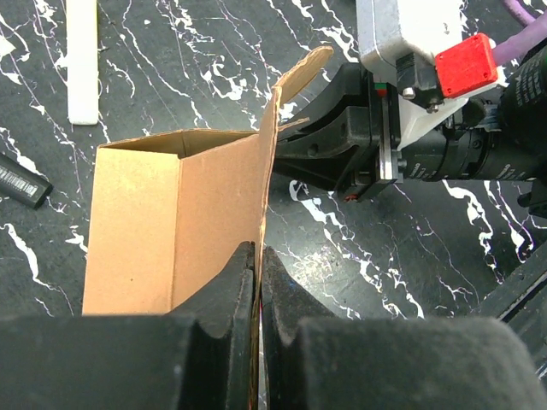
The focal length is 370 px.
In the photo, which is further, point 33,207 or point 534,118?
point 33,207

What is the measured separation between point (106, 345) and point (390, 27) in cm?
15.9

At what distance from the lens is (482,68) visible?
0.456 ft

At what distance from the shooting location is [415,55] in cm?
15.0

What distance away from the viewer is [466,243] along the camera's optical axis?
39.3cm

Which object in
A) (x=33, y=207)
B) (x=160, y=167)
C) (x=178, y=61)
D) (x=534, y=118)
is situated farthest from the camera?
(x=178, y=61)

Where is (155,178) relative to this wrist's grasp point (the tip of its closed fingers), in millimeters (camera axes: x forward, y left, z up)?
(73, 65, 35)

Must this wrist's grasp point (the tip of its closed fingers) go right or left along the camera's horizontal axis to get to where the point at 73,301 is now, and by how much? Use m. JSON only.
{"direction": "left", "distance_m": 0.156}

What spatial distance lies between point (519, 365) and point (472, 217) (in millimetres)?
415

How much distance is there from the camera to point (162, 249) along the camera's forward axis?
0.217 meters

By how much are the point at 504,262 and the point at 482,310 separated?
0.193ft

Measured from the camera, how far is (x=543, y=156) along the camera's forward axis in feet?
0.683

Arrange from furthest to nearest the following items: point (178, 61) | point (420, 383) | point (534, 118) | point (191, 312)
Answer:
point (178, 61) > point (534, 118) > point (191, 312) > point (420, 383)

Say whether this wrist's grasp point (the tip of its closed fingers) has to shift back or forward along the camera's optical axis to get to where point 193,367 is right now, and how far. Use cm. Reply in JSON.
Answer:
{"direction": "back", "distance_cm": 11.2}

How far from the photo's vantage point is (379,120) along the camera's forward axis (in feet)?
0.671

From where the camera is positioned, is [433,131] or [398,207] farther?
[398,207]

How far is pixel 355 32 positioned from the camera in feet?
1.291

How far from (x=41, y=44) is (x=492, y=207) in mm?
473

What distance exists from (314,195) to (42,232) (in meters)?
0.239

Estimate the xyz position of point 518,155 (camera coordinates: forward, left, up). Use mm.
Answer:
(228, -149, 30)

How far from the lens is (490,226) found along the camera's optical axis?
0.404 metres

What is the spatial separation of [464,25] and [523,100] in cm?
30.5

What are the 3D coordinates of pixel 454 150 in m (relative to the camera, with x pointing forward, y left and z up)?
(0.227, -0.110, 0.033)

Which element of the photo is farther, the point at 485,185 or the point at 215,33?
the point at 485,185

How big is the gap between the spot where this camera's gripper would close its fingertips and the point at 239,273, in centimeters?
4.1

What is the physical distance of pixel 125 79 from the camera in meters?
0.326

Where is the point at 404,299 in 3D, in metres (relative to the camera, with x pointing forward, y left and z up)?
(0.367, -0.129, -0.093)
